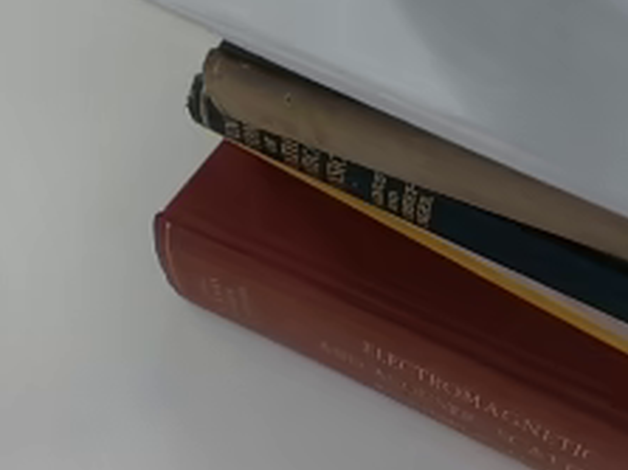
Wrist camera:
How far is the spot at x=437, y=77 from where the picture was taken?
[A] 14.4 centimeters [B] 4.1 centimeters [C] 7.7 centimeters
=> A
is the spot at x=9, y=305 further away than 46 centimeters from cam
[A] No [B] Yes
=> A
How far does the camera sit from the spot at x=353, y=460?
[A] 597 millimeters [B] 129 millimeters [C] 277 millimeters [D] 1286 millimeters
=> C
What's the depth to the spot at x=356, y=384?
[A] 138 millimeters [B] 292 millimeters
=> B
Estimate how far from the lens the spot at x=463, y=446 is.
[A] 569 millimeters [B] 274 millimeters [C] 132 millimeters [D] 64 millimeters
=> B
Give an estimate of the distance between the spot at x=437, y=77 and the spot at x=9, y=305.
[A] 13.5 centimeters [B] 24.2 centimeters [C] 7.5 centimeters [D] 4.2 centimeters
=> B
